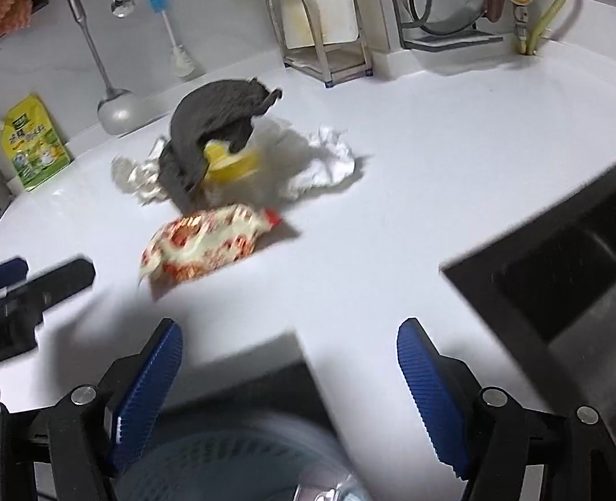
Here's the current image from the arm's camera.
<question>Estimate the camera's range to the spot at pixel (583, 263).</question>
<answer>178 millimetres</answer>
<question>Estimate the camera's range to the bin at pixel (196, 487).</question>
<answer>287 millimetres</answer>
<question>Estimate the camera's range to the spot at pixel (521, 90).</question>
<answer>370 millimetres</answer>
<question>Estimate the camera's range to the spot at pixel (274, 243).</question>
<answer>260 millimetres</answer>
